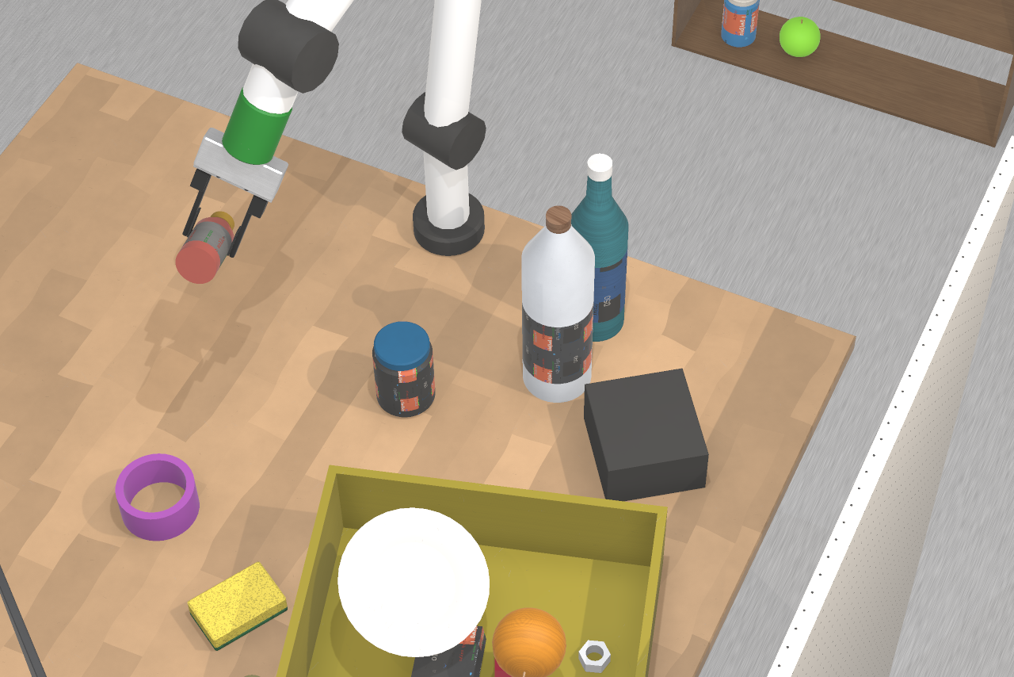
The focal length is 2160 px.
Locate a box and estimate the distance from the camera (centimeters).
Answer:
(645, 435), 261.5 centimeters

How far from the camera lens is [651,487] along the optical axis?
8.628 feet

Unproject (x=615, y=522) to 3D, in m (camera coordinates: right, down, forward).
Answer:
(0.127, 0.215, 2.519)

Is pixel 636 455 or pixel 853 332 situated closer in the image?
pixel 636 455

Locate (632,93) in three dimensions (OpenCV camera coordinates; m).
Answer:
(0.250, -0.488, 4.289)

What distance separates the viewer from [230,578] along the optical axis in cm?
255.2

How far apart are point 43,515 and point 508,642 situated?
0.636 meters

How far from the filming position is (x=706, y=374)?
9.059 feet

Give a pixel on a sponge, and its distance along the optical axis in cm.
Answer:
(237, 606), 252.8 cm

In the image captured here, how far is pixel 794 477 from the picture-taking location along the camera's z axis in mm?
3721

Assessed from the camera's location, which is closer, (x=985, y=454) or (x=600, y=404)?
(x=600, y=404)

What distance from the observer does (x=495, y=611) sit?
254.7cm

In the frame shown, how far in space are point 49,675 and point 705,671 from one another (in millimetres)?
1312

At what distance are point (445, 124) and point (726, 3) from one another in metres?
1.689

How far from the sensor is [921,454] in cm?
253.0

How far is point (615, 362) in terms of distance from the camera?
277.5cm

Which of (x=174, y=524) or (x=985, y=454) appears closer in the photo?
(x=174, y=524)

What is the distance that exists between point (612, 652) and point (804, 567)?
116.1 cm

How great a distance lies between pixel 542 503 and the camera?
251.2 centimetres
